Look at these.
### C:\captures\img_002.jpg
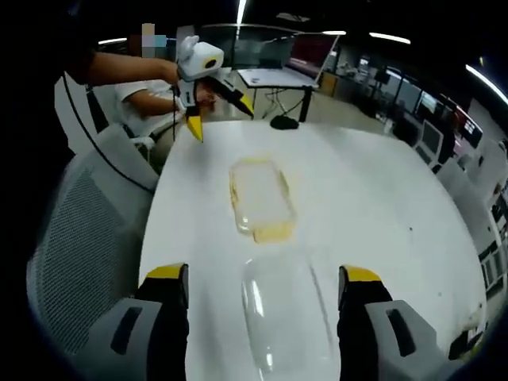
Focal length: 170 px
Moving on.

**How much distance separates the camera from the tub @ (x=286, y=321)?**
The tub @ (x=286, y=321) sits about 18 centimeters away.

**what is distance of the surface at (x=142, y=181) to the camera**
Roughly 29 centimeters from the viewpoint.

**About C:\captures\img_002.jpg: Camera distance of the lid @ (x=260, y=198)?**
Close to 32 centimeters.

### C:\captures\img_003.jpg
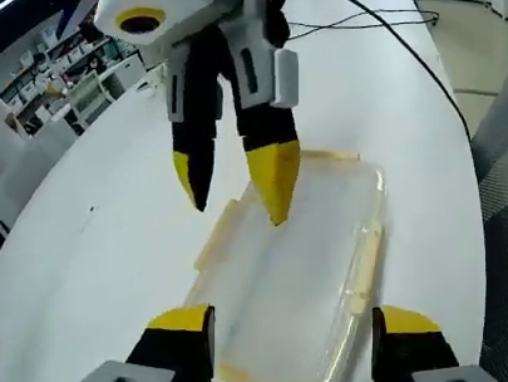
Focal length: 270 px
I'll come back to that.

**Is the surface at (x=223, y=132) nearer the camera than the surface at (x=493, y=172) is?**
No.

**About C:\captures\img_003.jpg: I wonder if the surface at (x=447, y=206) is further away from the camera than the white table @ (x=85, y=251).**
No.

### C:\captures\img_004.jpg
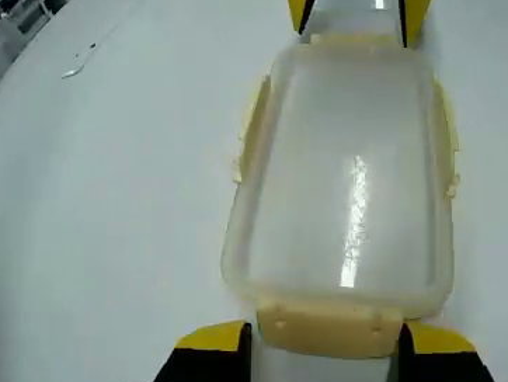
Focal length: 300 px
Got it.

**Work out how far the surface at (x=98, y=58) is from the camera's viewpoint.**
Depth: 32 centimeters.

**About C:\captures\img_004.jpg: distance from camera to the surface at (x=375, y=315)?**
The surface at (x=375, y=315) sits about 11 centimeters away.

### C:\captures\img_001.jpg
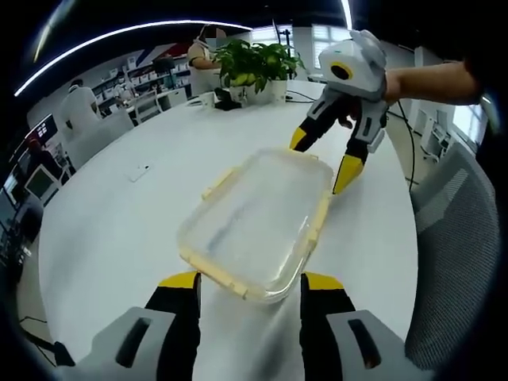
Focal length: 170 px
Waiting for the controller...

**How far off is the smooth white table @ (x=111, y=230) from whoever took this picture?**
It's roughly 23 centimeters from the lens.

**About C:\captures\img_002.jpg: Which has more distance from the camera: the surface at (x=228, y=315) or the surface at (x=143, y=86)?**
I think the surface at (x=143, y=86).

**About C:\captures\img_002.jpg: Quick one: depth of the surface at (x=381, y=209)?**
The depth is 33 centimeters.

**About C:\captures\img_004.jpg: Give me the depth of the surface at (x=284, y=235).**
15 centimeters or so.

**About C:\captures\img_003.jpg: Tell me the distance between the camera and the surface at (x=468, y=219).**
It's about 19 centimeters away.

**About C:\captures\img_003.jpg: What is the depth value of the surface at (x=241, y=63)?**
Roughly 13 centimeters.

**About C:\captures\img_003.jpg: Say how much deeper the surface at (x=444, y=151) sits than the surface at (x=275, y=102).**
It's 12 centimeters farther away.

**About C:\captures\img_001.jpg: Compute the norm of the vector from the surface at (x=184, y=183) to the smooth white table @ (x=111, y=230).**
Around 18 centimeters, point to point.

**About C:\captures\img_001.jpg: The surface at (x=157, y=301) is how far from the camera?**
It's roughly 6 centimeters from the lens.

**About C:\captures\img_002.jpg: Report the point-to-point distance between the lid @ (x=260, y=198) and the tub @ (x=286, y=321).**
roughly 22 centimeters

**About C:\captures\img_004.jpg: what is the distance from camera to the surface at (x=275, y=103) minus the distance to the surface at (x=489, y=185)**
Just about 6 centimeters.

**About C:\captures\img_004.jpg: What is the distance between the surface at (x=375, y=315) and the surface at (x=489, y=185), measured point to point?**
Just about 10 centimeters.

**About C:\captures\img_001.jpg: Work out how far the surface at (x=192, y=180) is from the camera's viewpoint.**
That's 30 centimeters.

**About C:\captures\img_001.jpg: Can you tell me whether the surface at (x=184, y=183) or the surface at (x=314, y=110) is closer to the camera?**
The surface at (x=314, y=110).

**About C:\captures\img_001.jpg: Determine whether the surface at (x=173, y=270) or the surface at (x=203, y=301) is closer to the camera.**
It's the surface at (x=203, y=301).

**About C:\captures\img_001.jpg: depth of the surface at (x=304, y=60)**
354 centimeters, roughly.

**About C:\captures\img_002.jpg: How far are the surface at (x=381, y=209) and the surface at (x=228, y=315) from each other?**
roughly 39 centimeters

